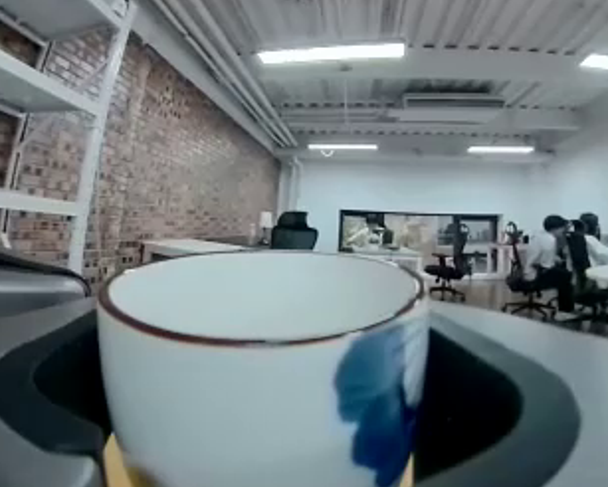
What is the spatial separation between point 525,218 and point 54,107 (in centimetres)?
558.8

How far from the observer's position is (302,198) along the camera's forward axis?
480.4cm

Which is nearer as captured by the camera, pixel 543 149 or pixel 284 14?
pixel 284 14

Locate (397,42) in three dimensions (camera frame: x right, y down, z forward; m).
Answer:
(0.671, -1.306, 1.671)

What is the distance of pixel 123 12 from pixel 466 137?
473.0cm

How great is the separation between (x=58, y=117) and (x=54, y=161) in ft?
0.805

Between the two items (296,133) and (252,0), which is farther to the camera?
(296,133)

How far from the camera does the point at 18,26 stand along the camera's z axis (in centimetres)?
75.9

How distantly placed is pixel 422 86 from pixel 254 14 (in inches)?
88.54

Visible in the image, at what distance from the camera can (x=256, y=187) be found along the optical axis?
4478 millimetres

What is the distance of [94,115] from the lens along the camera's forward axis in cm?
91.3

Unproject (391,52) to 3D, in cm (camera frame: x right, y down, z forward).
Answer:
(65.0, -129.1, 176.8)

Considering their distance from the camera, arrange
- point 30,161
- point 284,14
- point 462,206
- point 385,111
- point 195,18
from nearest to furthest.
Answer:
point 30,161, point 195,18, point 284,14, point 385,111, point 462,206

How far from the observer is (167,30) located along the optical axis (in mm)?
1838

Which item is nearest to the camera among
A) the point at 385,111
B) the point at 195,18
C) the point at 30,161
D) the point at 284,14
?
the point at 30,161

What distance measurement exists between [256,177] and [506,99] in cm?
375.0

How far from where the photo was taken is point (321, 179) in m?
4.685

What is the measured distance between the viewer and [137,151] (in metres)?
1.907

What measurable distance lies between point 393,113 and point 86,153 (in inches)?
137.34

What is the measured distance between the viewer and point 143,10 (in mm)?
1527

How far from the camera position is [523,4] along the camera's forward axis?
5.379ft

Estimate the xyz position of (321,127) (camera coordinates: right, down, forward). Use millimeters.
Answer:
(292, -1713, 4246)

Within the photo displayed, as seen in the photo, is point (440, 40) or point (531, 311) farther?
point (531, 311)
